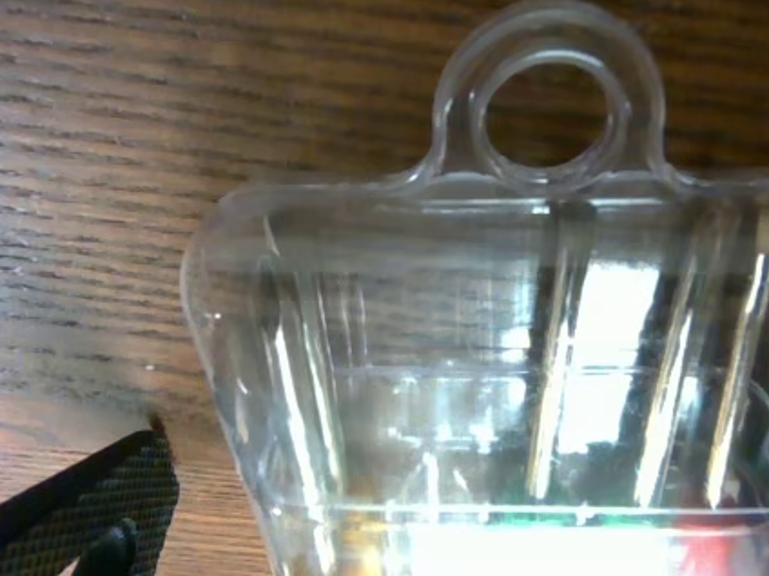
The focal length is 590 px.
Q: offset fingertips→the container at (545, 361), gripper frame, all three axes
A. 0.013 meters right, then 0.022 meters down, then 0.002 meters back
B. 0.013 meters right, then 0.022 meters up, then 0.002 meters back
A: B. 0.013 meters right, then 0.022 meters up, then 0.002 meters back
